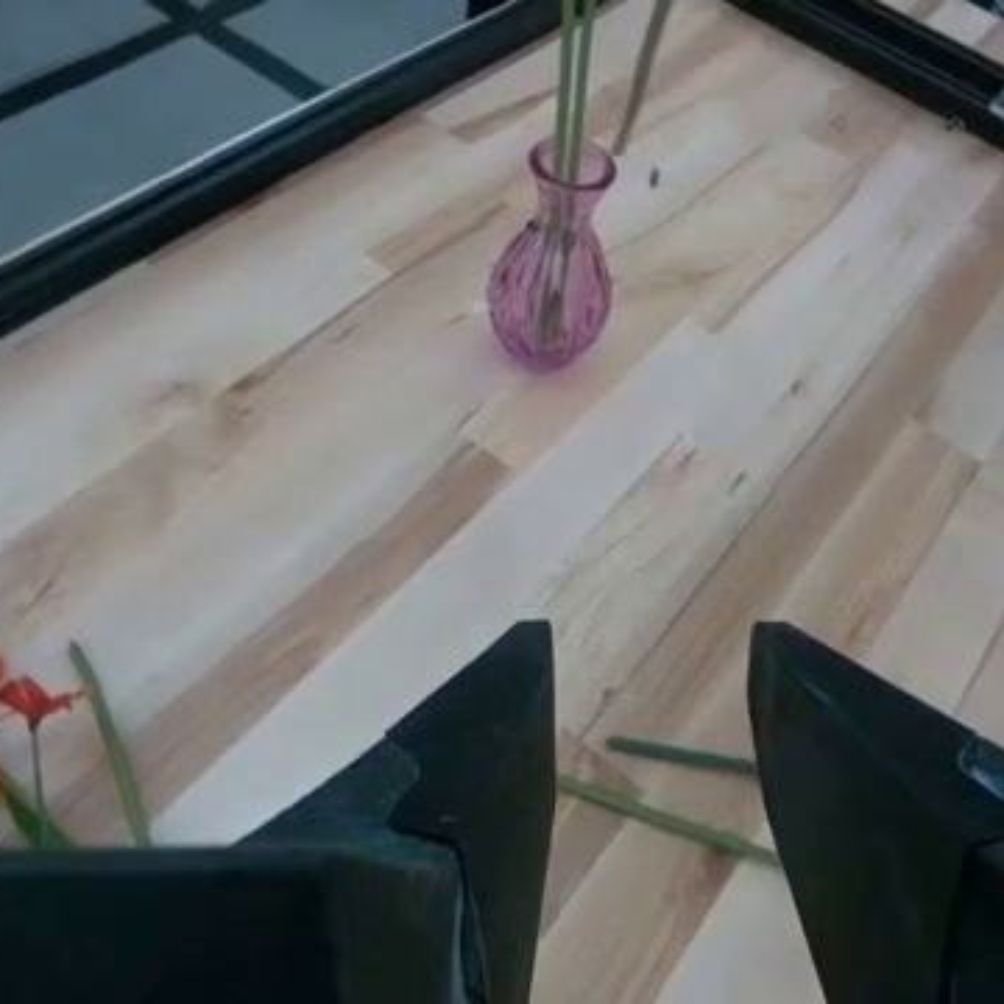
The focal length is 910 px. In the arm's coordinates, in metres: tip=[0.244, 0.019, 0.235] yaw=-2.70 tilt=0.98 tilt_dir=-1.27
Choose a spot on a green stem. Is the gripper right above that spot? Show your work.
Green stem: at (581, 790)
Going straight down, the gripper lands at: (457, 974)
Offset right in the image ≈ 0.043 m
Offset up in the image ≈ 0.065 m
Image right, in the arm's axes = (cos(yaw), sin(yaw)) = (cos(-2.70), sin(-2.70)) = (-0.904, -0.427)
Image up, in the arm's axes = (-sin(yaw), cos(yaw)) = (0.427, -0.904)
Move = offset right × image right + offset up × image up = 0.043 × (-0.904, -0.427) + 0.065 × (0.427, -0.904) = (-0.011, -0.077) m
New position = tip + move = (0.244, 0.019) + (-0.011, -0.077) = (0.233, -0.058) m
Length of the move = √((-0.011)² + (-0.077)²) = 0.078 m
Lined up (within 0.02 m)? 0.078 ≥ 0.02, so no
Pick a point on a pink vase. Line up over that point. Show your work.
Pink vase: at (550, 274)
Going straight down, the gripper lands at: (457, 974)
Offset right in the image ≈ 0.017 m
Offset up in the image ≈ 0.281 m
Image right, in the arm's axes = (cos(yaw), sin(yaw)) = (cos(-2.70), sin(-2.70)) = (-0.904, -0.427)
Image up, in the arm's axes = (-sin(yaw), cos(yaw)) = (0.427, -0.904)
Move = offset right × image right + offset up × image up = 0.017 × (-0.904, -0.427) + 0.281 × (0.427, -0.904) = (0.105, -0.261) m
New position = tip + move = (0.244, 0.019) + (0.105, -0.261) = (0.349, -0.242) m
Length of the move = √(0.105² + (-0.261)²) = 0.281 m
Lined up already (within 0.02 m)? 0.281 ≥ 0.02, so no
